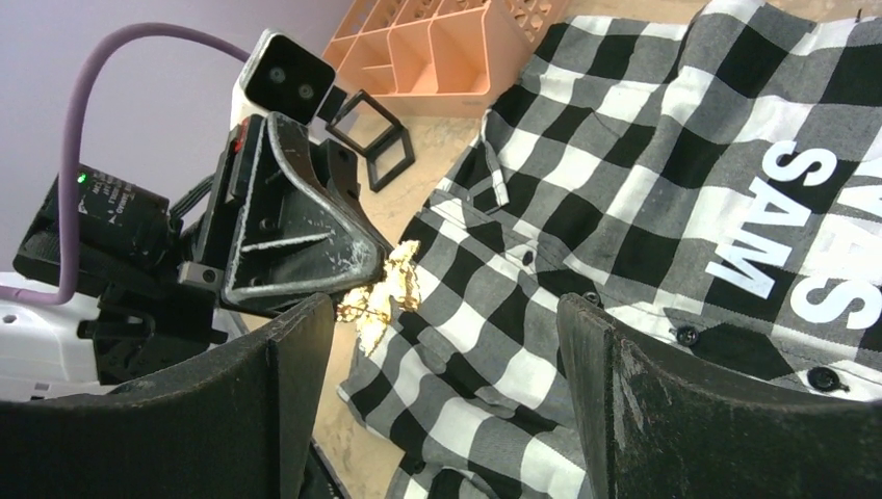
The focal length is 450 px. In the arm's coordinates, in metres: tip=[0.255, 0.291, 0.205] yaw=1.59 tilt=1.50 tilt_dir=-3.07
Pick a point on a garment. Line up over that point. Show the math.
Garment: pixel (663, 182)
Where the gripper would land: (648, 418)
Error right in the image ≈ 0.053 m
Error up in the image ≈ 0.152 m
Image right, in the arm's axes = (cos(yaw), sin(yaw)) = (cos(1.59), sin(1.59)) = (-0.019, 1.000)
Image up, in the arm's axes = (-sin(yaw), cos(yaw)) = (-1.000, -0.019)
Move = error right × image right + error up × image up = 0.053 × (-0.019, 1.000) + 0.152 × (-1.000, -0.019) = (-0.153, 0.050) m
New position = tip + move = (0.255, 0.291) + (-0.153, 0.050) = (0.102, 0.341) m
Distance to move = √((-0.153)² + 0.050²) = 0.161 m
Lined up before moving (within 0.02 m)? 0.161 ≥ 0.02, so no
